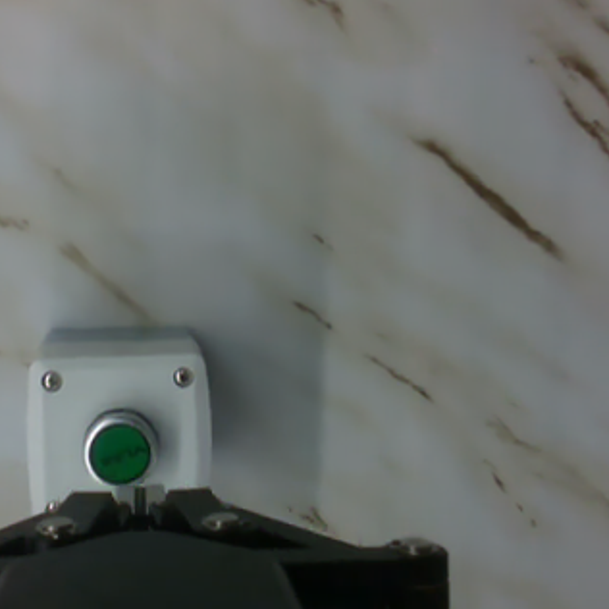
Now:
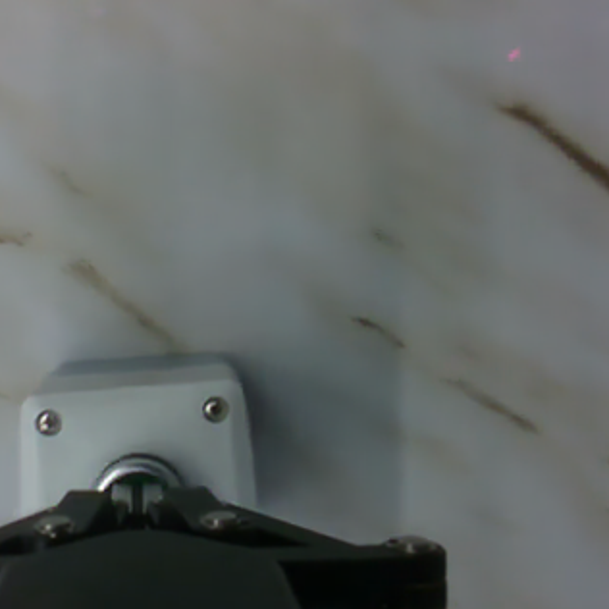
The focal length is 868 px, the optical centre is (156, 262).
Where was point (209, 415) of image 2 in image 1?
[178, 381]
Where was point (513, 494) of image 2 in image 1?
[405, 445]
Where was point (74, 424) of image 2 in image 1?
[70, 383]
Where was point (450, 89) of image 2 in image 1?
[381, 121]
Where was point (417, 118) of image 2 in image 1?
[353, 143]
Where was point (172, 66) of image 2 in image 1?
[156, 86]
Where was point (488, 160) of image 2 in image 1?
[406, 181]
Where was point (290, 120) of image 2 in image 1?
[251, 138]
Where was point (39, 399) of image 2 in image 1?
[44, 363]
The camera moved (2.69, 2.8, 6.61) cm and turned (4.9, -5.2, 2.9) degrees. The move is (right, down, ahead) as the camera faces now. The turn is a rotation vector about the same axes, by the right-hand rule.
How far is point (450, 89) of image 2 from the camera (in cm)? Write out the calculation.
In image 1: (381, 121)
Lens distortion: small
Corrected for the turn = (381, 121) rotated by (-4.9, 5.2, -2.9) degrees = (459, 180)
Disparity in y = 180 - 89 = 91 px
Pixels from centre = 180 - 262 = -82 px
Depth = (focal length × move down - pixels from centre × move ahead) / disparity = (868 × 2.8 - (-82) × 6.61) / 91 = (2430.4 - (-542.02)) / 91 = 2972.42 / 91 = 32.7 cm
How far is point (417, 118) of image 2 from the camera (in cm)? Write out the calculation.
In image 1: (353, 143)
Lens distortion: small
Corrected for the turn = (353, 143) rotated by (-4.9, 5.2, -2.9) degrees = (431, 204)
Disparity in y = 204 - 118 = 86 px
Pixels from centre = 204 - 262 = -58 px
Depth = (focal length × move down - pixels from centre × move ahead) / disparity = (868 × 2.8 - (-58) × 6.61) / 86 = (2430.4 - (-383.38)) / 86 = 2813.78 / 86 = 32.7 cm
